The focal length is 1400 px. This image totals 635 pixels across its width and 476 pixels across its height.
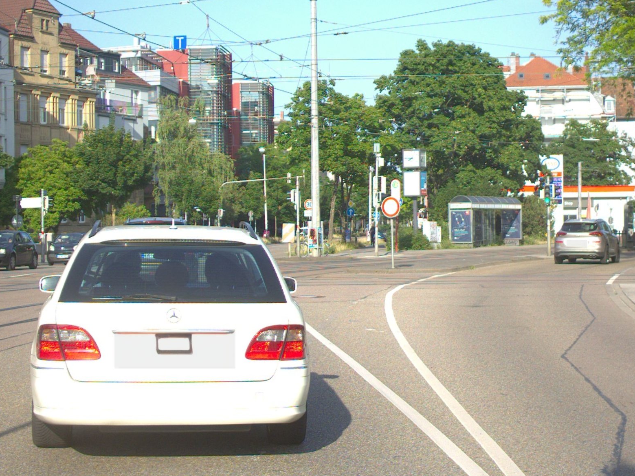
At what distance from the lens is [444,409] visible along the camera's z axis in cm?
1135

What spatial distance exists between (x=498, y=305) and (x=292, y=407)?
1720 centimetres

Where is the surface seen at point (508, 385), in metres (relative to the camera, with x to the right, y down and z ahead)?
(1.79, 1.38, 13.05)

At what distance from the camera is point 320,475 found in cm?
853

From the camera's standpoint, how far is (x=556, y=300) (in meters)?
26.1

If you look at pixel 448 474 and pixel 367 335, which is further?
pixel 367 335

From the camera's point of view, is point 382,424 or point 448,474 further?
point 382,424

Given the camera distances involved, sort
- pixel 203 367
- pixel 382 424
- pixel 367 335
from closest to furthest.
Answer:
1. pixel 203 367
2. pixel 382 424
3. pixel 367 335

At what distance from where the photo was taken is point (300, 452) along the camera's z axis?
8.70 m

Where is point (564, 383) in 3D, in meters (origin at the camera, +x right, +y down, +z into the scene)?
(2.38, 1.39, 13.41)

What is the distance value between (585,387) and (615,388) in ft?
0.88

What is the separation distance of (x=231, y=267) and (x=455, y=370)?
21.2ft

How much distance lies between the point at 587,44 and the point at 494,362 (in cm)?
3501

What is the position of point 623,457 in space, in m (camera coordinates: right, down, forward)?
(2.04, 1.45, 9.25)

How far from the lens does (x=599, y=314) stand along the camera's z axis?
22.6m

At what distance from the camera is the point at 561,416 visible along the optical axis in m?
11.0

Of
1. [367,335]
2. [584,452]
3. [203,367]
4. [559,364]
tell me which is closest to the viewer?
[203,367]

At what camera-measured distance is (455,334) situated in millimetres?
18841

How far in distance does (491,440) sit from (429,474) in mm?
1383

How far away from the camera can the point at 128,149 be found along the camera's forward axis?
258 ft

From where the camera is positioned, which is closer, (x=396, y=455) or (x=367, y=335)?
(x=396, y=455)

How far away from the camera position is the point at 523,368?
1474 cm

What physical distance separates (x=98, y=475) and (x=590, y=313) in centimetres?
1523
